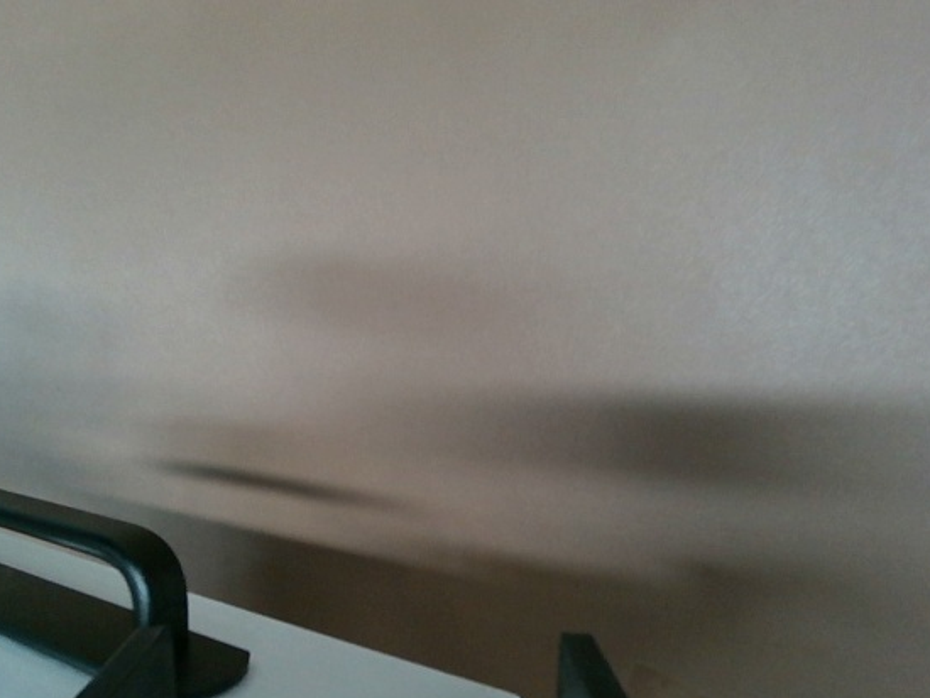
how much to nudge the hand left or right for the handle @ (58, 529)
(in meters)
left 0.084 m
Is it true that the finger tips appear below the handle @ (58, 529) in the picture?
yes
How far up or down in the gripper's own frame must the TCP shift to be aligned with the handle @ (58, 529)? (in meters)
up 0.026 m
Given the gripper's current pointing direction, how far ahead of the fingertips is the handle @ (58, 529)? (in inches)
0.5 in
